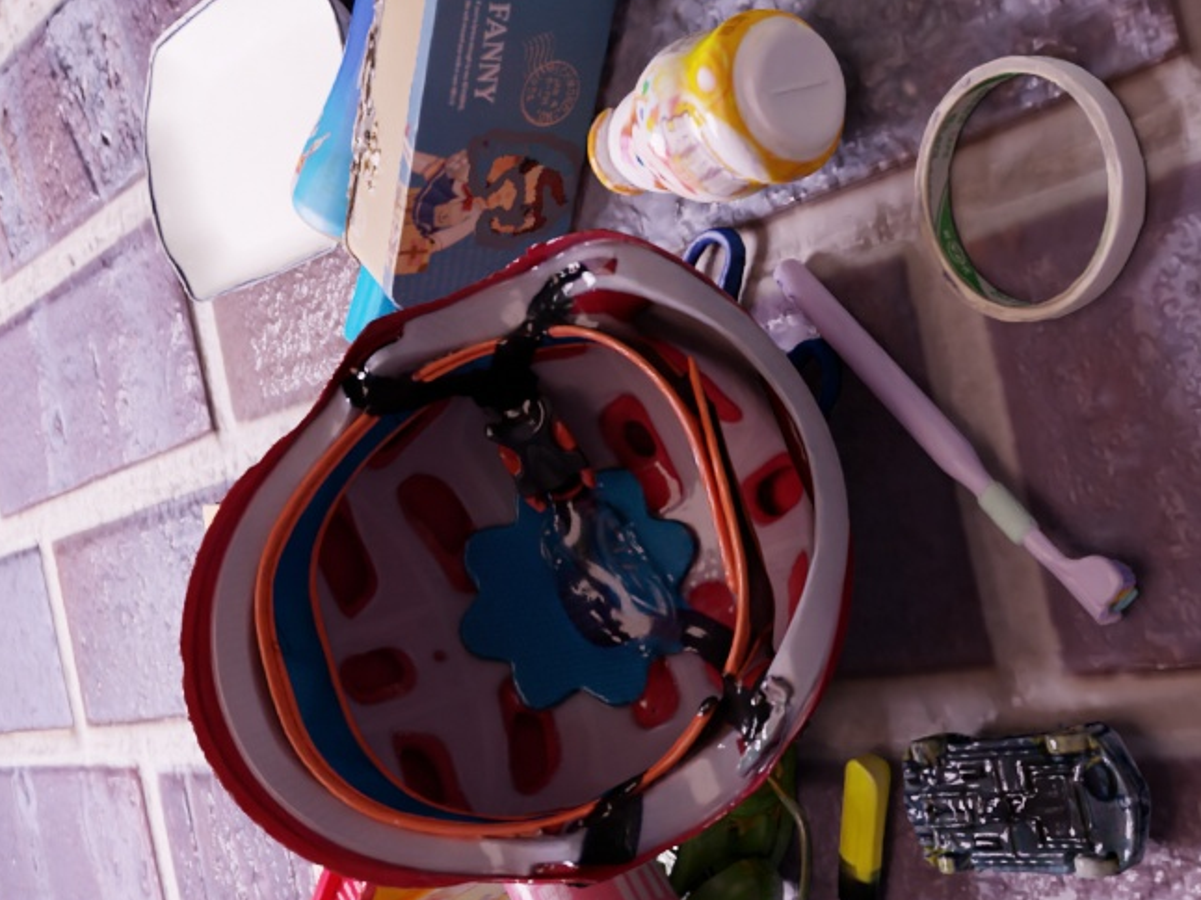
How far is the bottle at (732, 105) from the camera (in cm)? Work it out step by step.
Opposite edges: (593, 174), (842, 68)
Real size ~ 10.1 cm
Apparent size = sqrt((842 - 593)**2 + (174 - 68)**2) = 271 px
Focal length ~ 1710 px
Depth = focal length * real size / apparent size = 1710 * 10.1 / 271 = 63.7 cm
